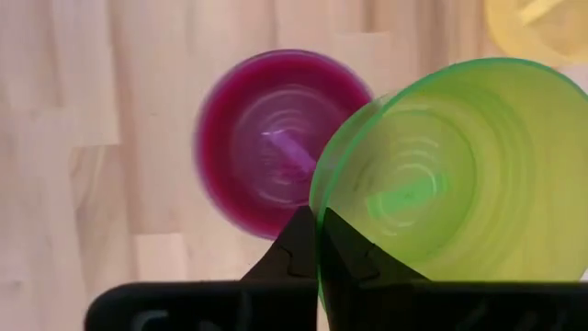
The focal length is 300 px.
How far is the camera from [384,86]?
24.8 centimetres

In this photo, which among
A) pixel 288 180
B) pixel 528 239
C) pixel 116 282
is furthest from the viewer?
pixel 116 282

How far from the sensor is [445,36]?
0.805 feet

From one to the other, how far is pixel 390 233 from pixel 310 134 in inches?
4.42

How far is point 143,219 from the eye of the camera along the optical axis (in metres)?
0.258

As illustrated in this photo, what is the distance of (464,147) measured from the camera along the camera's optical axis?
14.1cm

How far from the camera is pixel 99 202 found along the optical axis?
0.842ft

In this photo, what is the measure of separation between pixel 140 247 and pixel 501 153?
27.2 centimetres

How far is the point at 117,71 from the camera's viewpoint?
0.249 metres

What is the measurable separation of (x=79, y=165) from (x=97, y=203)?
3.6cm

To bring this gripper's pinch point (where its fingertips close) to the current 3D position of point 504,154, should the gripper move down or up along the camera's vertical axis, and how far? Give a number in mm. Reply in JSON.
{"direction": "up", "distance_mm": 24}

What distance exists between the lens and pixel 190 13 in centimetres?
24.5

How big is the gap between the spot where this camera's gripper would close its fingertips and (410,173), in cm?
5.8

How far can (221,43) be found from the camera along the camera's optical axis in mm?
247

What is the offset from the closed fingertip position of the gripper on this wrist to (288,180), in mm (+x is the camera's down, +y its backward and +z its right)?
(-8, -127, -13)

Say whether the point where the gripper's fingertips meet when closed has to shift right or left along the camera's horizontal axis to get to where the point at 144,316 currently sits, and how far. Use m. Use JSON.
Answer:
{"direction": "left", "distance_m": 0.028}

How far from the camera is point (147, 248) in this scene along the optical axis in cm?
26.0

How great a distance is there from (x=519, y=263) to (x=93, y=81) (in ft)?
1.043

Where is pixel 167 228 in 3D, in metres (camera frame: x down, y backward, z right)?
(0.053, -0.258, -0.108)

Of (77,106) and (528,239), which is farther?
(77,106)

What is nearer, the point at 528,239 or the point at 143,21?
the point at 528,239

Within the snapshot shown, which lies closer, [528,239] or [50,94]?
[528,239]

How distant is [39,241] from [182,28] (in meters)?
0.224

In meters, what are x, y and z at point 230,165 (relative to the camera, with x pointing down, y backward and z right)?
(-0.001, -0.227, -0.047)

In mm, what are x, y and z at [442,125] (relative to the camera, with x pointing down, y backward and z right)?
(-19, -137, 70)

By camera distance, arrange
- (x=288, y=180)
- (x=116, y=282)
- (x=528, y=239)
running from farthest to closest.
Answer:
(x=116, y=282)
(x=288, y=180)
(x=528, y=239)

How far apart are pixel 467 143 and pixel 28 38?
1.107 ft
